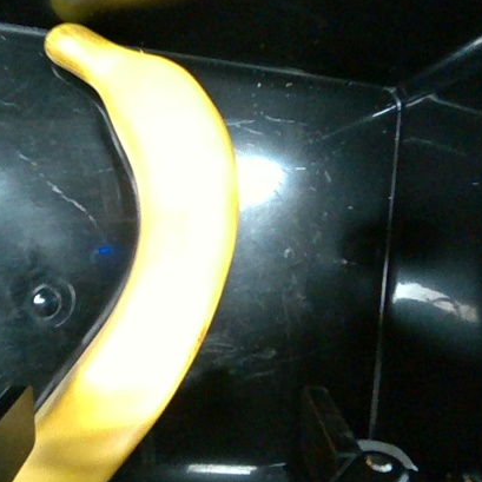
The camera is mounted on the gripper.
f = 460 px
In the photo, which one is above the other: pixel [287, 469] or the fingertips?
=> the fingertips
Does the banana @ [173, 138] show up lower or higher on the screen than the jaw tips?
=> higher
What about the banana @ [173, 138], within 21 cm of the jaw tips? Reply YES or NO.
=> YES
